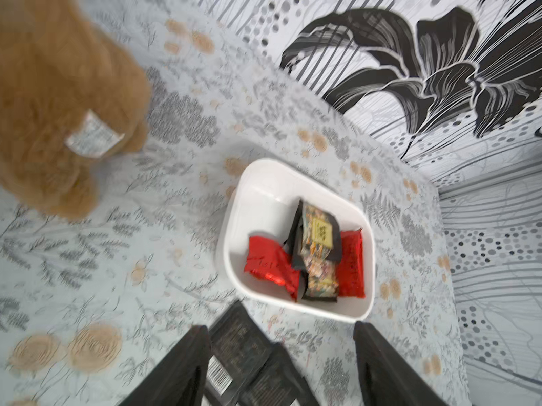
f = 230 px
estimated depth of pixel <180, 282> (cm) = 26.6
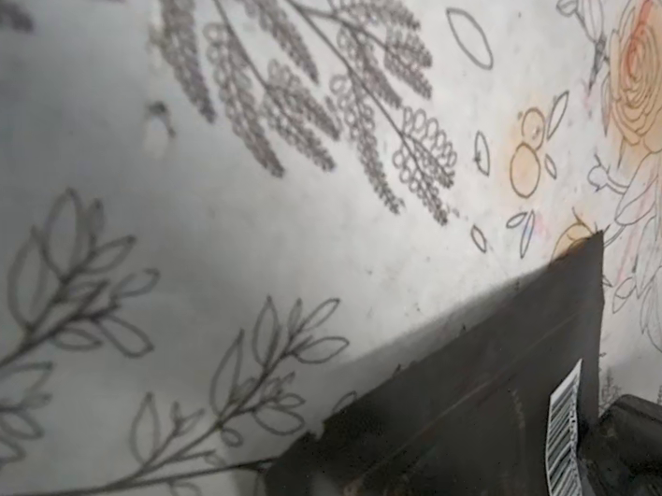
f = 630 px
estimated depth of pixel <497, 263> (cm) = 10.4
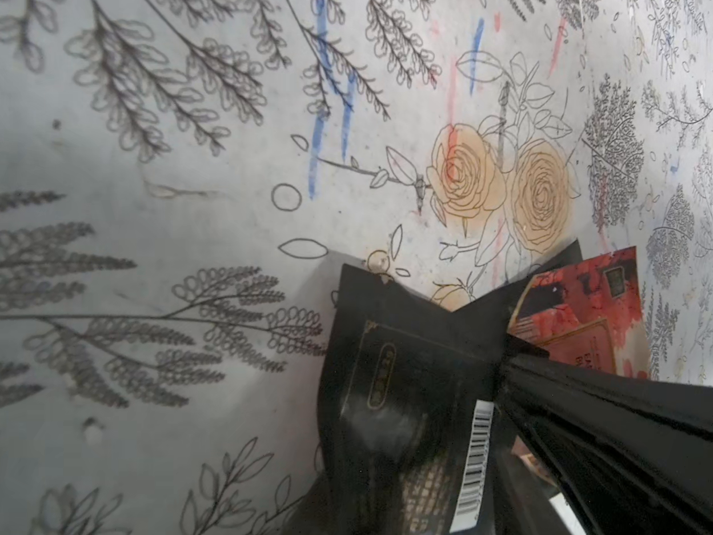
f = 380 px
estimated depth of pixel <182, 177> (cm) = 7.7
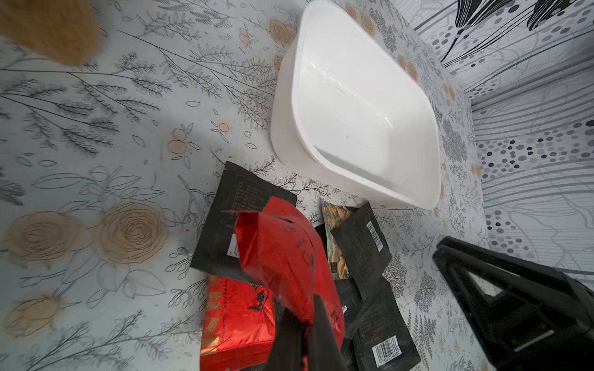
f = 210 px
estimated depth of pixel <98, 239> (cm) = 13.3
